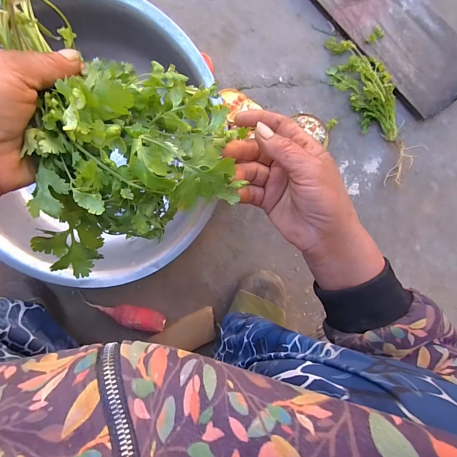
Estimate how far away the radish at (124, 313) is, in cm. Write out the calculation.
Opposite edges: (84, 302), (166, 318)
Actual span ≈ 13.7 cm
Span in the image = √((166 − 84)² + (318 − 302)²) = 84 px
Focal length ≈ 280 px
Depth = focal length × actual span / span in the image = 280 × 13.7 / 84 = 45.7 cm
